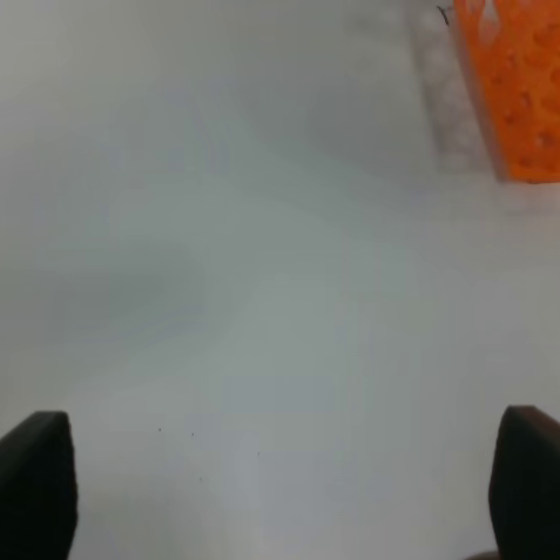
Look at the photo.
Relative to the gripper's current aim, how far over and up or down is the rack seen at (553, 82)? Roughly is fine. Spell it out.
right: one hundred sixty-five millimetres; up: twenty-one millimetres

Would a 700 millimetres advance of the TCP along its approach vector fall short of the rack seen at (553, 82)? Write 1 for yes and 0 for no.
0

